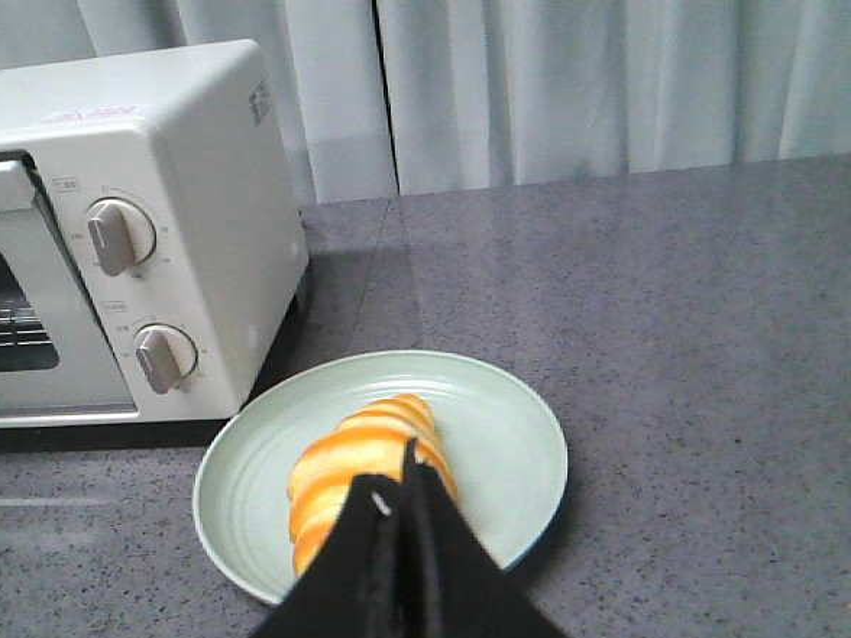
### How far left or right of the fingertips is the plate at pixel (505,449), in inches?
right by 2.5 inches

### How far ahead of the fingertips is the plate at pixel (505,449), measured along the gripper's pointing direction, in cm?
approximately 25.1 centimetres

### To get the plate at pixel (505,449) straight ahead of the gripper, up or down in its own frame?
down

